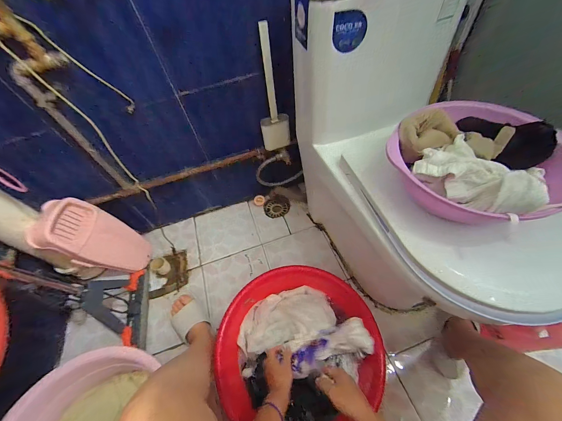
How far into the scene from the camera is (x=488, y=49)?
649mm

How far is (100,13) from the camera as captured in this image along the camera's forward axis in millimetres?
492

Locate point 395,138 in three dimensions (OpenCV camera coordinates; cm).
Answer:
(21.2, -13.3, 44.1)

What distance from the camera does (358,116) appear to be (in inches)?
26.56

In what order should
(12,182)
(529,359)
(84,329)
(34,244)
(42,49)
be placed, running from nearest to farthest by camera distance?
(529,359) < (42,49) < (12,182) < (34,244) < (84,329)

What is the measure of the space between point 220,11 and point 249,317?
81.8 centimetres

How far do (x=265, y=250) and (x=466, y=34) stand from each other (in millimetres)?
904

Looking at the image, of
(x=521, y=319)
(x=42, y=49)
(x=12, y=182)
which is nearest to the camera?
(x=521, y=319)

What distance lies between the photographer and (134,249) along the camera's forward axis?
34.48 inches

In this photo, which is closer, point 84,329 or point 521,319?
point 521,319

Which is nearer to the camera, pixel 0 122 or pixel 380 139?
pixel 380 139

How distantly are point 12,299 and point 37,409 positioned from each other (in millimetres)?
276

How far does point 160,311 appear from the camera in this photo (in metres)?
0.840

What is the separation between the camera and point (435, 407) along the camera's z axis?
2.033ft

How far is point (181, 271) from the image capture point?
0.889m

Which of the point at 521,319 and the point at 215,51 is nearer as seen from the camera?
the point at 521,319

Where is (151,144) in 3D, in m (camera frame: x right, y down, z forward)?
(-0.398, -0.203, 0.725)

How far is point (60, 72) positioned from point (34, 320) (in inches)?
25.07

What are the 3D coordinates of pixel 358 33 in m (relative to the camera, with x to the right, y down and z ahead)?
(0.149, -0.342, 0.458)

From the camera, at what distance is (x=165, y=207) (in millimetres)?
942

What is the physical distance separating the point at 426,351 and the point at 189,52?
103.5cm

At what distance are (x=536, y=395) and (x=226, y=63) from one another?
92.7 centimetres

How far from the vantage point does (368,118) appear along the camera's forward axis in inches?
26.59
